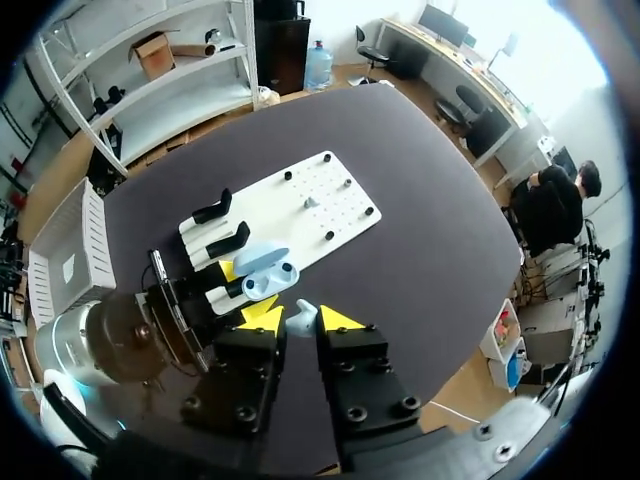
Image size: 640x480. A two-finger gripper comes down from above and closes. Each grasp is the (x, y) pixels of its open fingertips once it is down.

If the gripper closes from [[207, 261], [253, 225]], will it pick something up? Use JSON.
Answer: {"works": true}

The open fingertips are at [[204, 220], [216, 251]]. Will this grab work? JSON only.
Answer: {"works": false, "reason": "finger_hits_object"}

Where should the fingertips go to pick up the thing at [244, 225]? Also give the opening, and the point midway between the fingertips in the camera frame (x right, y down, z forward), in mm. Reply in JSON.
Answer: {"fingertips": [[225, 233], [238, 258]], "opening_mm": 42, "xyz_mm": [-108, 18, 288]}

